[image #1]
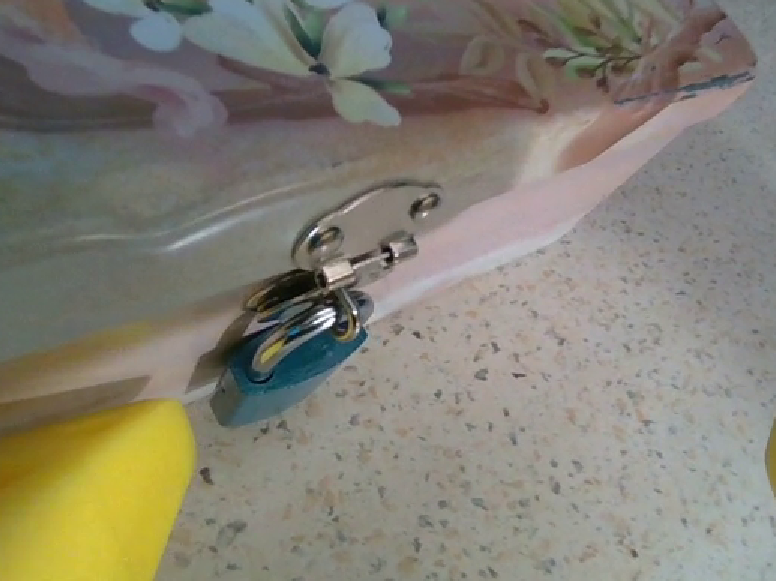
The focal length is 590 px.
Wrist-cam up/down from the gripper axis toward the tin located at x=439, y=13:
up
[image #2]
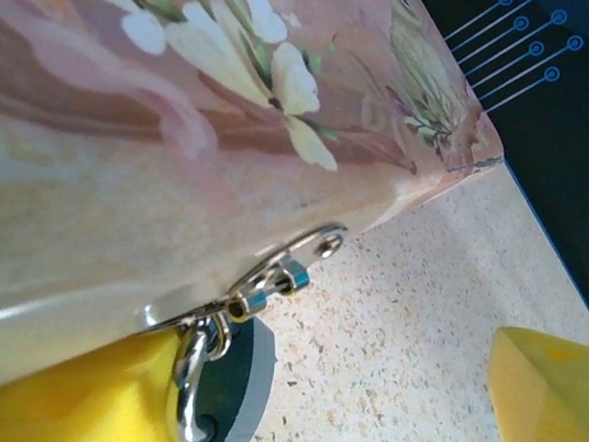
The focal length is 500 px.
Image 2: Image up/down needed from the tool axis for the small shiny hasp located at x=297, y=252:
up
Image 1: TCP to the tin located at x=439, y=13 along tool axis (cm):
3
